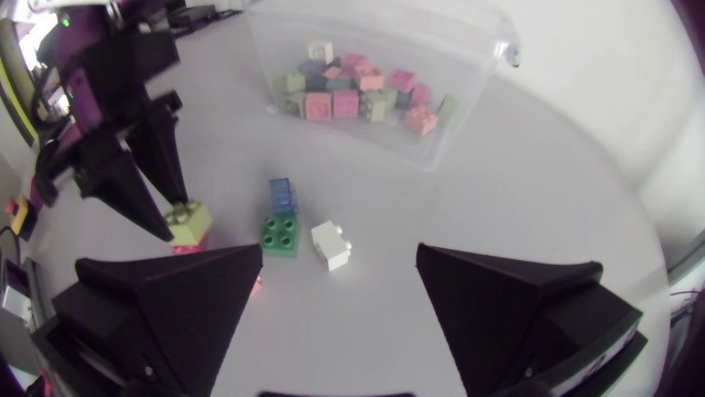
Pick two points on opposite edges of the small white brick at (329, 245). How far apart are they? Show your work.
Real size: about 2.3 cm
Opposite edges: (319, 252), (342, 238)
Size in the image = sqrt((342 - 319)^2 + (252 - 238)^2) = 27 px
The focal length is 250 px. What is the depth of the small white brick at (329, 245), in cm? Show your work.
Depth = focal length * real size / size in the image = 250 * 2.3 / 27 = 21.3 cm
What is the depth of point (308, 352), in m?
0.173
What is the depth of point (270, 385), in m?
0.153
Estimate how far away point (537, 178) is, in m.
0.282
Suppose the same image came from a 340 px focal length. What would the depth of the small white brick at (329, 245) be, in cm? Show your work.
Depth = focal length * real size / size in the image = 340 * 2.3 / 27 = 29.0 cm
